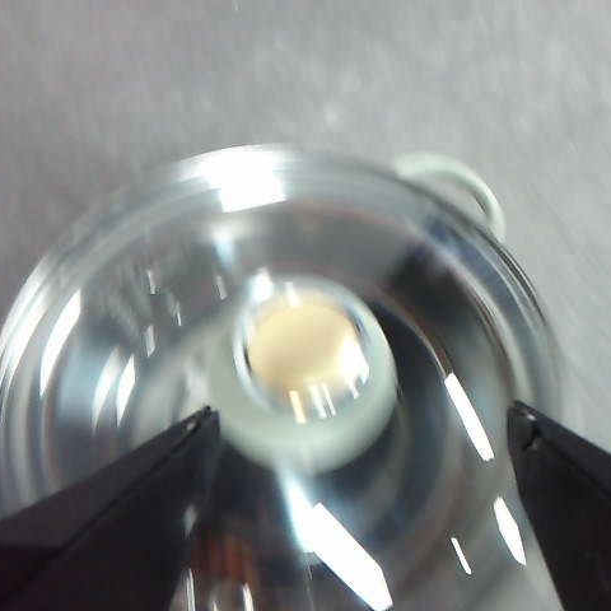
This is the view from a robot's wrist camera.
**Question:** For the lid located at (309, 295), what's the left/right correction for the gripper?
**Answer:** 1.9 centimetres left.

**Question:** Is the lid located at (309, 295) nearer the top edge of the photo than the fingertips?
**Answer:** Yes.

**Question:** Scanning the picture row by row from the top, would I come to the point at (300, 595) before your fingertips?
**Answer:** No.

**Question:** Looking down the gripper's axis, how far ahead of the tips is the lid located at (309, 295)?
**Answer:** 8.0 centimetres.

